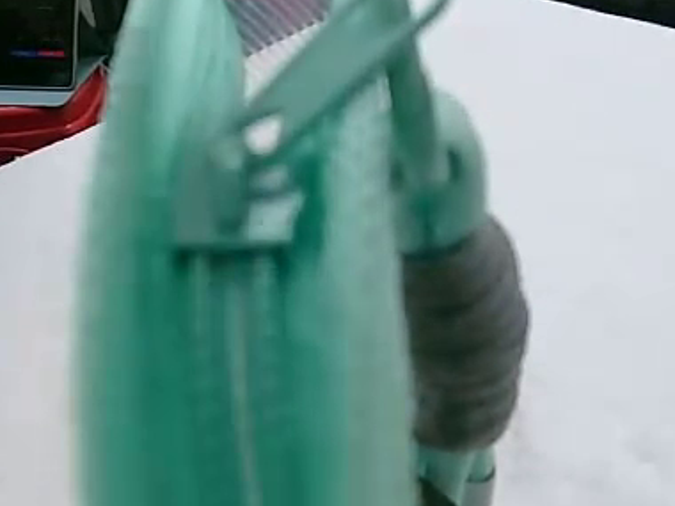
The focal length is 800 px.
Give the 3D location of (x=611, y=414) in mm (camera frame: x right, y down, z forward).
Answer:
(102, 61, 308)

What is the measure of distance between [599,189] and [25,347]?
11.48 inches

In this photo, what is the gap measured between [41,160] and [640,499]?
1.181ft

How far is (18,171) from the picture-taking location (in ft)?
1.495

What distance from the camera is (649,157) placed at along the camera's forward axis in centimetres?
44.9

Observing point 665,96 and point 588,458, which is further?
point 665,96

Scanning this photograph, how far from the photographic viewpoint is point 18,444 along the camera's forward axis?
0.298 m

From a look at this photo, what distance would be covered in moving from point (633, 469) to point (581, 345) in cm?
6.2

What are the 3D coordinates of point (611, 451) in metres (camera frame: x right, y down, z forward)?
(0.098, 0.072, 0.295)

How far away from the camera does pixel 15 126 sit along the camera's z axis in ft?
3.649

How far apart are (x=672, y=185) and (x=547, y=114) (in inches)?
3.55

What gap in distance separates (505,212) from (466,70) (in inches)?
6.21

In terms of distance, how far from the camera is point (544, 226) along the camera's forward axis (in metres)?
0.403

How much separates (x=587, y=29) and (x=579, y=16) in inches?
0.81

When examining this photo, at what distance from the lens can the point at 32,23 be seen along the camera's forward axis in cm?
117.7

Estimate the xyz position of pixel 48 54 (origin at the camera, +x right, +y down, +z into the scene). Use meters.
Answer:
(-0.425, -0.293, 1.177)

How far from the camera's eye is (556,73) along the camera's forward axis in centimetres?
52.8

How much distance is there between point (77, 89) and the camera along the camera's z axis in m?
1.173

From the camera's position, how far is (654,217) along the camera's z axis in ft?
1.331

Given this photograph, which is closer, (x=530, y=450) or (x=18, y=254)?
(x=530, y=450)
